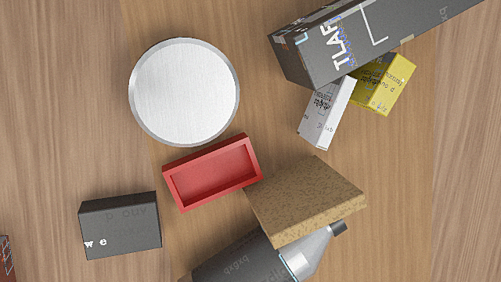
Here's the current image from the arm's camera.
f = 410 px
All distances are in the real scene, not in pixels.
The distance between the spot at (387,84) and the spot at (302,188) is 11 cm.
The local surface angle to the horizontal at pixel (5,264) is 90°.
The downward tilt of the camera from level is 70°.
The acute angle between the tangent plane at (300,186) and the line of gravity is 0°.
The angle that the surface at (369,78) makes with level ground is 90°.
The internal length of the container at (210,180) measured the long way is 7 cm.
